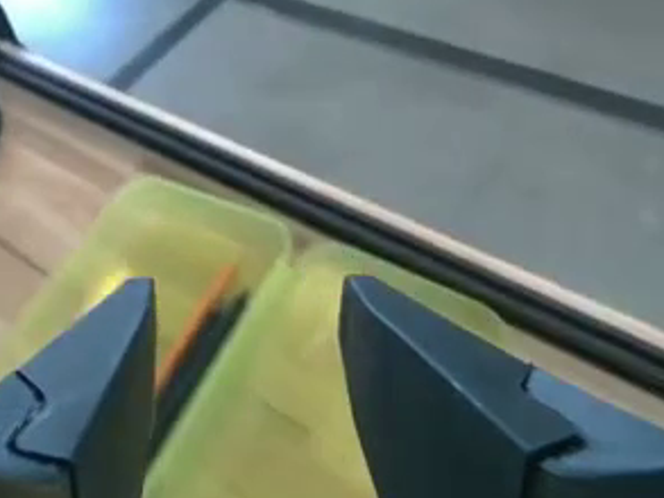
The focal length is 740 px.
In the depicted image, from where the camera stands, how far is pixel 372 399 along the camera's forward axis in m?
0.098

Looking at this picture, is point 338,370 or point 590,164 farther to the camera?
point 590,164

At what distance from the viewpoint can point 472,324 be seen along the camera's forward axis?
0.483 metres

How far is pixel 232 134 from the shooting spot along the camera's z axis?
1778mm

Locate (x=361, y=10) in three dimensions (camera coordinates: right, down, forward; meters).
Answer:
(0.077, -0.664, 2.056)

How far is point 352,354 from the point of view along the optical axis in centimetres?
10.5

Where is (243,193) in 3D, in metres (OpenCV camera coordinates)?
(-0.069, -0.043, 0.562)

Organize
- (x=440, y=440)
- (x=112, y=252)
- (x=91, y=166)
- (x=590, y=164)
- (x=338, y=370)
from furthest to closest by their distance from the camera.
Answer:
1. (x=590, y=164)
2. (x=91, y=166)
3. (x=112, y=252)
4. (x=338, y=370)
5. (x=440, y=440)

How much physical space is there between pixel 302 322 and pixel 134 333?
41.1 centimetres

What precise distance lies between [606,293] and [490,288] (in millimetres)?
1074

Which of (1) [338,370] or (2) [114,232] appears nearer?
(1) [338,370]

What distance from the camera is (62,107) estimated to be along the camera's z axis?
25.06 inches

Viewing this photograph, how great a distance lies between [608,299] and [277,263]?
1135mm

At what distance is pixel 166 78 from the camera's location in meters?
1.912

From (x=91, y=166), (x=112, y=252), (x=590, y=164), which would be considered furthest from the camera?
(x=590, y=164)

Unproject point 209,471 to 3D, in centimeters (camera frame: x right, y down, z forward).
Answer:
(-7.3, 13.0, 43.7)

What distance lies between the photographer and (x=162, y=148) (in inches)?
23.30

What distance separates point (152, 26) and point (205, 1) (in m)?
0.182

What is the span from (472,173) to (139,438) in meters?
1.638

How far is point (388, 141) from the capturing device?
174.9cm

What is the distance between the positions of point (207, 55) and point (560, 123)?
0.903 meters

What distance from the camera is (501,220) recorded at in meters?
1.602

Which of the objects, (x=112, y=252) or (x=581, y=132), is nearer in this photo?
(x=112, y=252)
